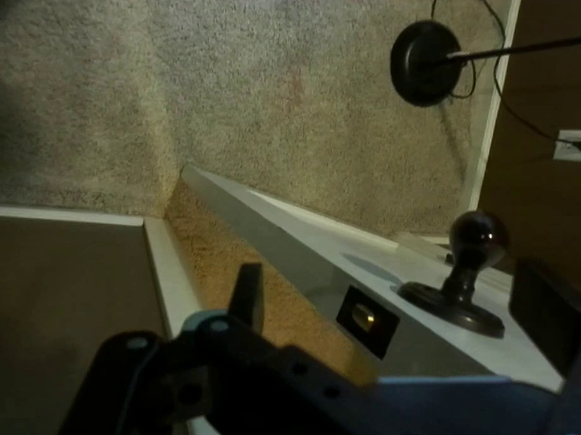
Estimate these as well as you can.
Estimate how far the white door seen at (305, 278) lies from point (88, 117) in the physical scene. Tell me briefly. approx 84.2cm
I want to know how far point (547, 177) is from point (160, 152). Tell me briefly. Estimated: 95.4cm.
In this image, which is closer: point (121, 346) or the white door seen at (305, 278)? Tell me briefly. point (121, 346)
Compute the depth of point (160, 152) in camera coordinates. Tell me briefly. 107.9cm from the camera.
